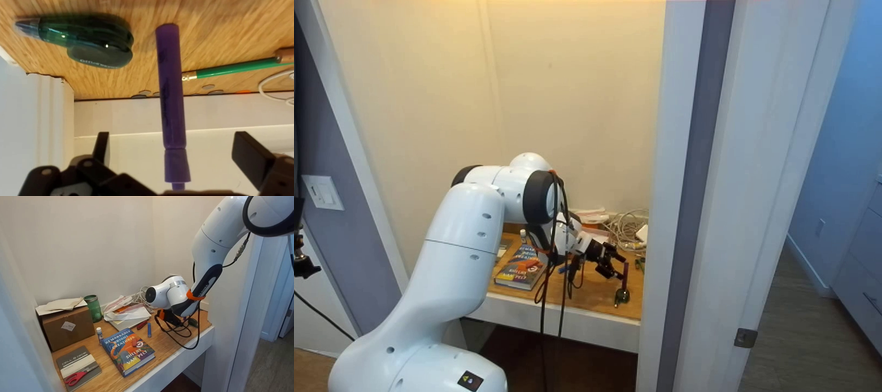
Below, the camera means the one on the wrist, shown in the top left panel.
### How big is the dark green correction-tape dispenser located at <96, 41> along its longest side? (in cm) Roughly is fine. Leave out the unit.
8

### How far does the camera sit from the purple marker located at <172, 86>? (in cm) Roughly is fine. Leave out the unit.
16

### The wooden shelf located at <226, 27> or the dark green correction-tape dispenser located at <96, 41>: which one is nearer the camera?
dark green correction-tape dispenser

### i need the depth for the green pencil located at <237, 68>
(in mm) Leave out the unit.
247

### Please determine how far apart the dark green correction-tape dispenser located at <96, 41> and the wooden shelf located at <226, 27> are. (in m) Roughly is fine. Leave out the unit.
0.10

